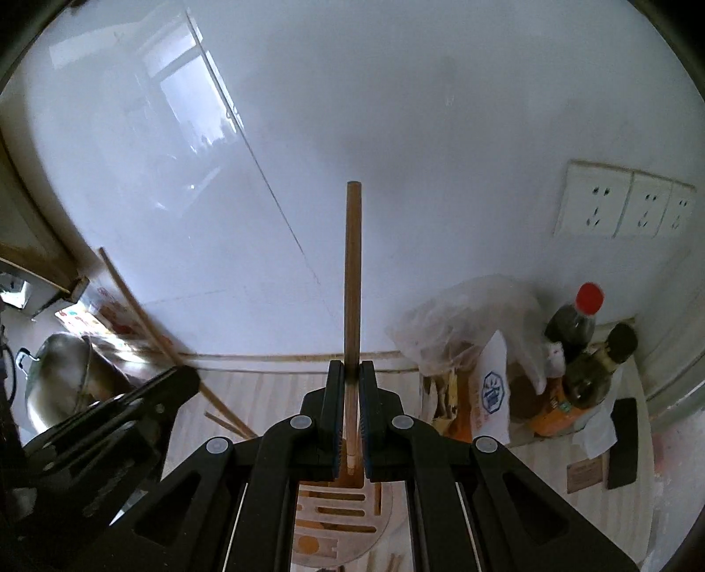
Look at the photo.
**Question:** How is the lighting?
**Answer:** The lighting is rather dim, with a bright window reflection on the wall.

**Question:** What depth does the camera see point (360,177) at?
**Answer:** 191 millimetres

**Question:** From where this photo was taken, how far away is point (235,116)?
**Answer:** 151 millimetres

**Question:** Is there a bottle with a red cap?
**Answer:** Yes, on the right.

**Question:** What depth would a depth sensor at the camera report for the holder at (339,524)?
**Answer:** 158 millimetres

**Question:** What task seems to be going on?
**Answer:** The gripper seems to be putting a wooden stick, perhaps a chopstick, into a slotted holder or taking it out.

